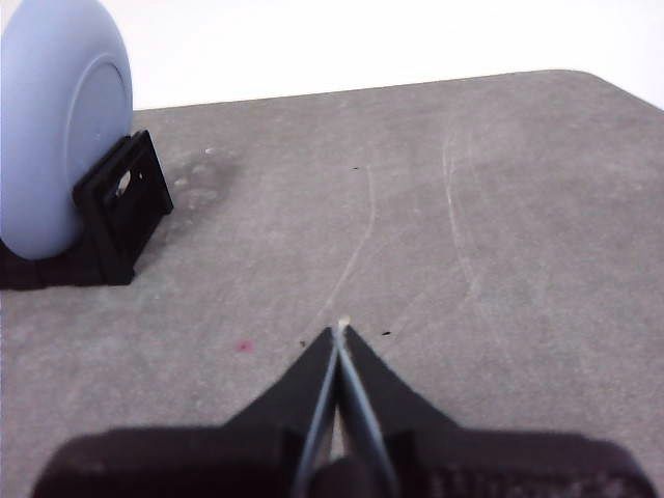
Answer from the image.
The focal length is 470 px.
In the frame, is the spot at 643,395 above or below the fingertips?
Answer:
In the frame, the spot at 643,395 is below the fingertips.
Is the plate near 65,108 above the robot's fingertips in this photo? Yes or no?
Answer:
Yes.
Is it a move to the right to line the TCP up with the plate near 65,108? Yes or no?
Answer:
no
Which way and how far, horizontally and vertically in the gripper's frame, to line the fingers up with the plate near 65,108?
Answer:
Move the gripper 167 millimetres to the left and 48 millimetres up.
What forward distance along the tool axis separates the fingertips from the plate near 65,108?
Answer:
184 millimetres from the fingertips.
